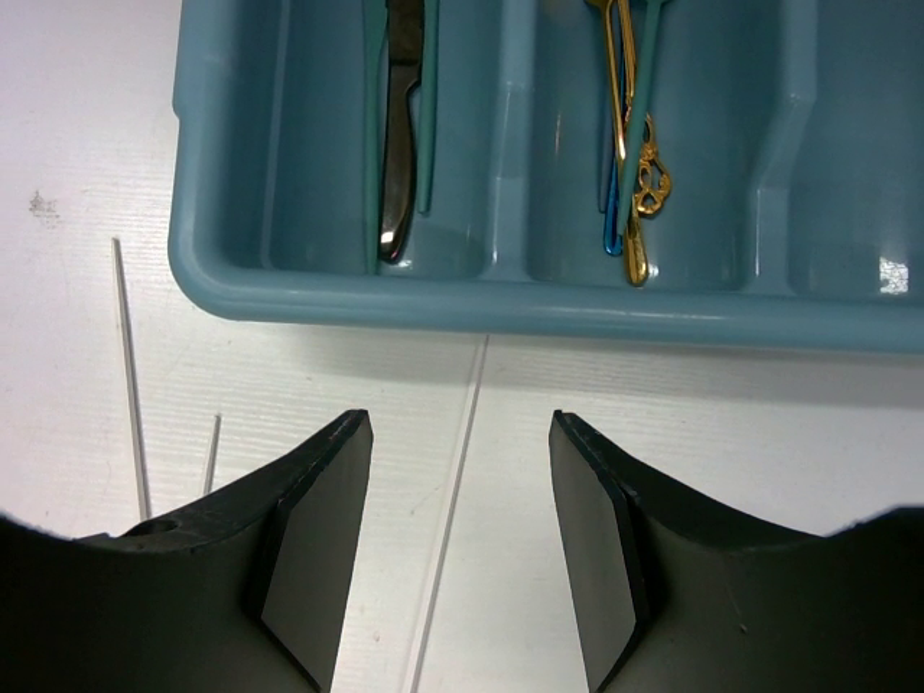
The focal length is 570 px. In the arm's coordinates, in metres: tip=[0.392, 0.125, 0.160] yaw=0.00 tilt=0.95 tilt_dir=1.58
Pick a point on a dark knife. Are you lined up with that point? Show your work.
Dark knife: pixel (402, 145)
Going straight down, the gripper lands at: (465, 410)
Offset right in the picture: about -0.033 m
Offset up in the picture: about 0.143 m
Picture right, in the arm's axes = (cos(yaw), sin(yaw)) = (cos(0.00), sin(0.00)) = (1.000, 0.000)
Picture up, in the arm's axes = (-sin(yaw), cos(yaw)) = (0.000, 1.000)
Move = offset right * picture right + offset up * picture up = -0.033 * (1.000, 0.000) + 0.143 * (0.000, 1.000) = (-0.033, 0.143) m
New position = tip + move = (0.392, 0.125) + (-0.033, 0.143) = (0.359, 0.268) m
Length of the move = sqrt((-0.033)^2 + 0.143^2) = 0.147 m
Lined up (within 0.02 m)? 0.147 >= 0.02, so no
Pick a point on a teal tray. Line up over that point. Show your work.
Teal tray: pixel (506, 296)
Going straight down, the gripper lands at: (465, 410)
Offset right in the picture: about 0.017 m
Offset up in the picture: about 0.045 m
Picture right, in the arm's axes = (cos(yaw), sin(yaw)) = (cos(0.00), sin(0.00)) = (1.000, 0.000)
Picture up, in the arm's axes = (-sin(yaw), cos(yaw)) = (0.000, 1.000)
Move = offset right * picture right + offset up * picture up = 0.017 * (1.000, 0.000) + 0.045 * (0.000, 1.000) = (0.017, 0.045) m
New position = tip + move = (0.392, 0.125) + (0.017, 0.045) = (0.409, 0.170) m
Length of the move = sqrt(0.017^2 + 0.045^2) = 0.048 m
Lined up before moving (within 0.02 m)? 0.048 >= 0.02, so no
